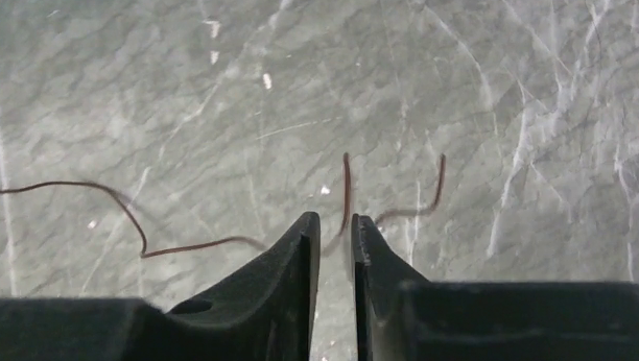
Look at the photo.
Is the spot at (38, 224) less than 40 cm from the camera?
yes
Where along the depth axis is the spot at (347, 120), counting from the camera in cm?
approx. 24.6 cm
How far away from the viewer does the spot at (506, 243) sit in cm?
approx. 24.5 cm
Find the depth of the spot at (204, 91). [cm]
approx. 25.2 cm
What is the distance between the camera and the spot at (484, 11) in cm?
approx. 23.3 cm
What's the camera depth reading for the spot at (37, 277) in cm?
approx. 27.3 cm
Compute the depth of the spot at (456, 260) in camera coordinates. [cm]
approx. 24.8 cm
